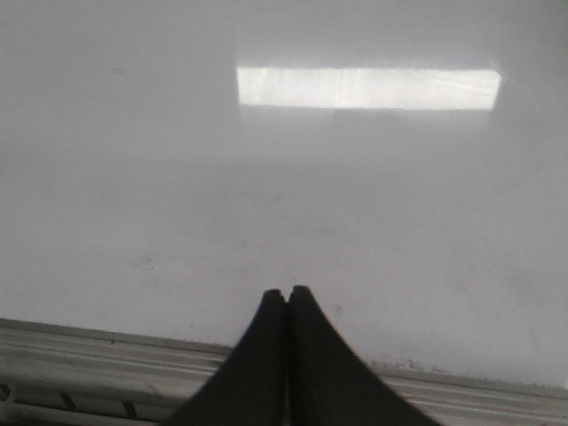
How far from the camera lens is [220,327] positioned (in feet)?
0.558

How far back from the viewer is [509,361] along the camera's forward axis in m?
0.155

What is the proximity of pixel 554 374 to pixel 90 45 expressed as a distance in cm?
21.7

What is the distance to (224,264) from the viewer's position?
0.560 feet

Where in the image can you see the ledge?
[90,355]

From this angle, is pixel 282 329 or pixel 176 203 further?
pixel 176 203

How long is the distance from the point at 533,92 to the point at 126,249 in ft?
0.543

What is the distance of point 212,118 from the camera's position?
0.171 m

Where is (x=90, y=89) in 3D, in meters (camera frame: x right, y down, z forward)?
(-0.081, -0.047, 0.180)

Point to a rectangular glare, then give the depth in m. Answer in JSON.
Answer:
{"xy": [369, 90], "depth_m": 0.166}

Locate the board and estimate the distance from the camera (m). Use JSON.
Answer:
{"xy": [134, 177], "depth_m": 0.172}

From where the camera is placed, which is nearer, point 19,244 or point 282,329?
point 282,329

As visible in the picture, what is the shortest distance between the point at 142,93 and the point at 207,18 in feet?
0.134

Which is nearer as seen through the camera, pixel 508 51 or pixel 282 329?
pixel 282 329

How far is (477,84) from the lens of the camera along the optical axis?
16.2 cm

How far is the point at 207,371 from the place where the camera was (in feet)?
0.547

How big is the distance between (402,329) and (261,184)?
0.248ft

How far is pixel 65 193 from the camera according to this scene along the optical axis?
6.93 inches

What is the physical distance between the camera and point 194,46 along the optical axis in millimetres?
177

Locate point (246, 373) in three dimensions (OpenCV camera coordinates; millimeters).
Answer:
(-7, 29, 75)
